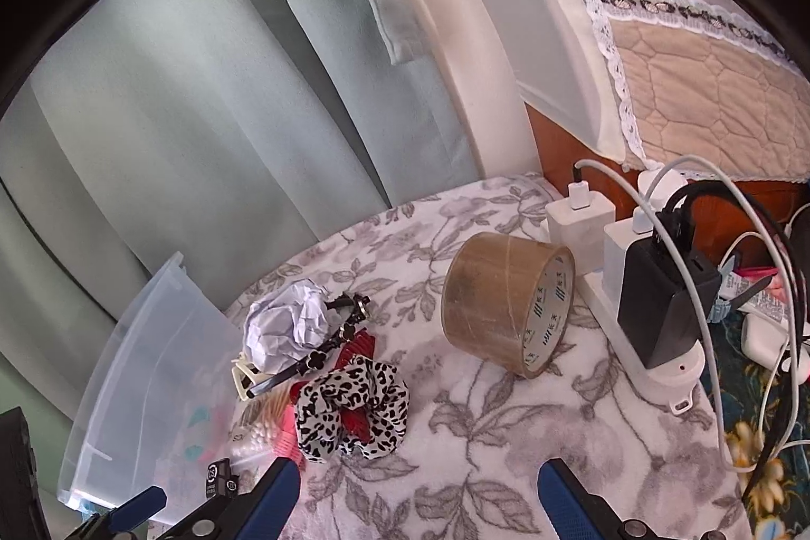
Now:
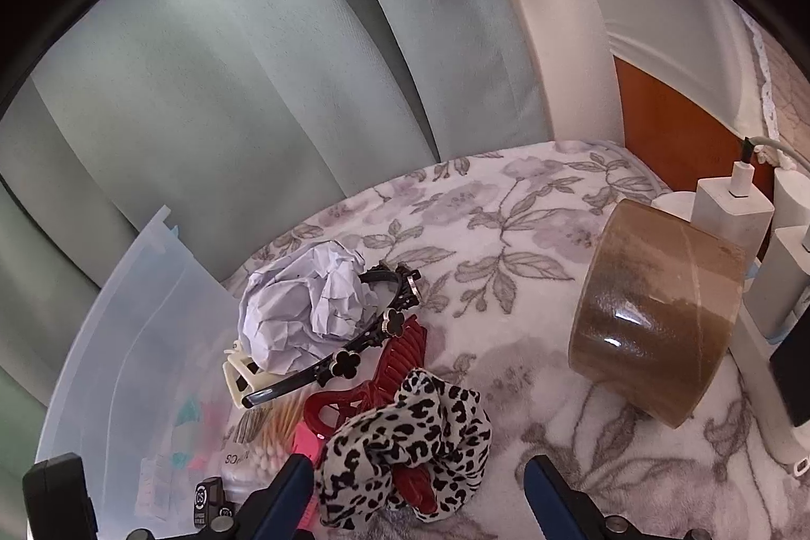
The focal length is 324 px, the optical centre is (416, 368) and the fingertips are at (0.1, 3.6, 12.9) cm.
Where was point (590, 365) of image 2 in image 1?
[461, 344]
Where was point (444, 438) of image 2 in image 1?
[373, 394]
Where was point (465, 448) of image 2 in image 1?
[388, 402]
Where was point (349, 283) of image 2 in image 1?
[318, 308]
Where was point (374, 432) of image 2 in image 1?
[327, 385]
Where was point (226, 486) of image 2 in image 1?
[232, 462]
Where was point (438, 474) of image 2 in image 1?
[375, 424]
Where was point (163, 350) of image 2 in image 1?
[181, 364]
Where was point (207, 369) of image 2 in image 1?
[211, 384]
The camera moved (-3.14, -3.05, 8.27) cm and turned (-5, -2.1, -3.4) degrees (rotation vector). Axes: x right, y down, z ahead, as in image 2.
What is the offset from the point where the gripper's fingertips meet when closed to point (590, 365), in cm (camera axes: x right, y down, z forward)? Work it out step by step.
Match in image 1: (461, 344)
Lens distortion: too large to triangulate
Depth by eye: about 10.9 cm
Right of the camera: about 6.5 cm
Down from the camera: about -0.1 cm
Offset = (right, down, depth) - fingertips = (6.5, -0.1, 10.9) - (0.1, 3.6, 12.9) = (6.4, -3.7, -2.0) cm
If I closed now, would that point be between the fingertips? no
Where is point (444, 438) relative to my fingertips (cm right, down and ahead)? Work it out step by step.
Match in image 1: (373, 394)
Lens distortion: small
Without the rotation = (373, 394) rotated by (5, 2.1, 3.4) degrees = (385, 363)
Shift in y = 363 - 438 = -75 px
Pixels from centre = 363 - 368 = -5 px
Depth = (focal length * move down - pixels from centre * move ahead) / shift = (324 * (-3.05) - (-5) * 8.27) / (-75) = (-988.2 - (-41.35)) / (-75) = -946.85 / (-75) = 12.6 cm
Right of the camera = (x - centre x) * depth / focal length = (444 - 416) * 12.6 / 324 = 1.1 cm
Down from the camera = (y - centre y) * depth / focal length = (438 - 368) * 12.6 / 324 = 2.7 cm
Offset = (right, down, depth) - fingertips = (1.1, 2.7, 12.6) - (0.1, 3.6, 12.9) = (1.0, -0.9, -0.3) cm
If I closed now, would that point be between the fingertips? yes
